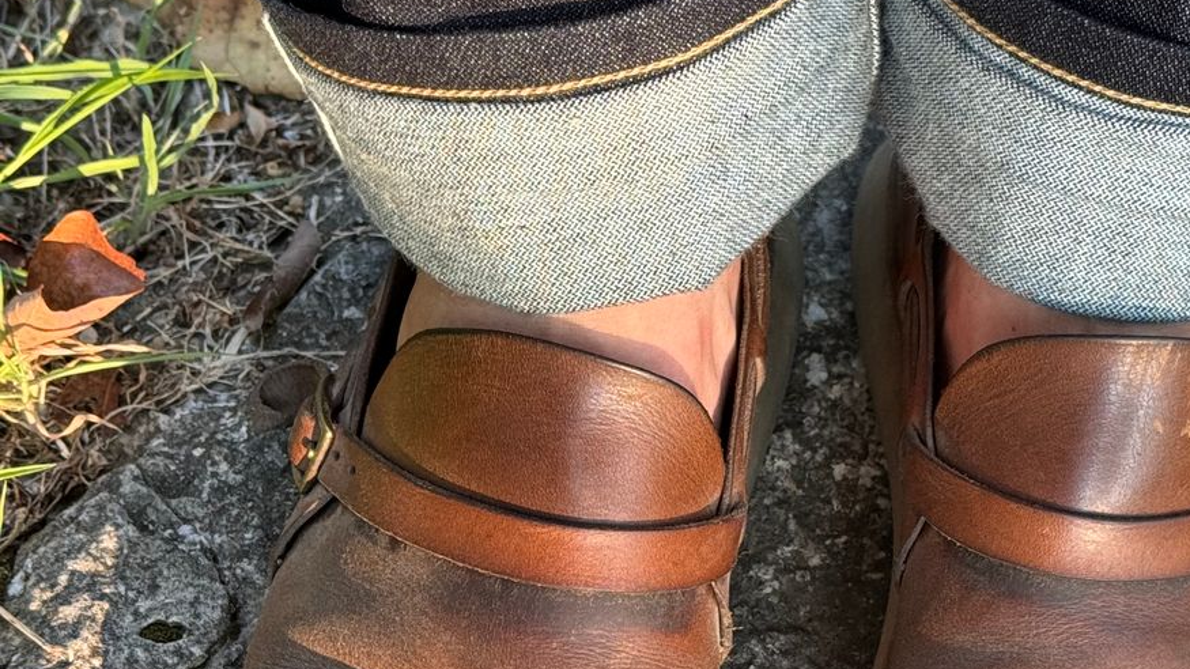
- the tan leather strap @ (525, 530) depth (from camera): 486mm
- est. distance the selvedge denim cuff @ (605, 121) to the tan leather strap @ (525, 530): 84mm
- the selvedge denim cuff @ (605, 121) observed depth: 455mm
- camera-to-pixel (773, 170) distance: 488mm
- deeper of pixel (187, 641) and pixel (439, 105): pixel (187, 641)
